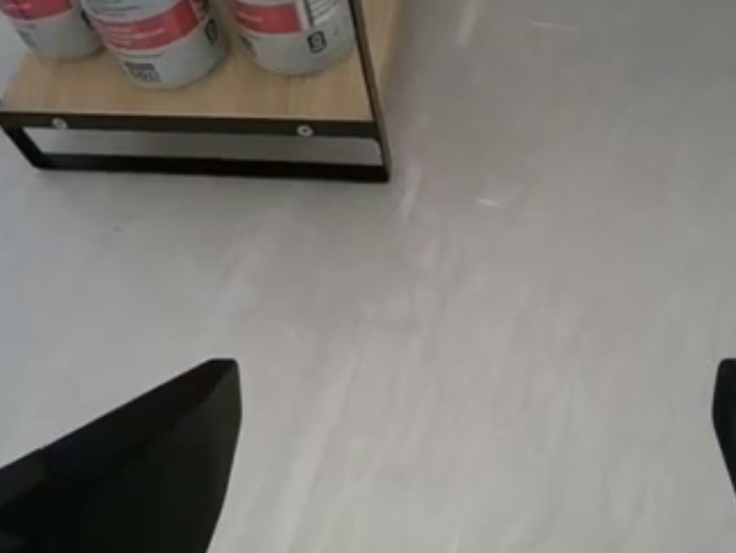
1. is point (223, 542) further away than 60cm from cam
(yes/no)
No
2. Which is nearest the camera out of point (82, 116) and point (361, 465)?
I'd say point (361, 465).
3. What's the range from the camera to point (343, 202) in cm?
Close to 37.2cm.
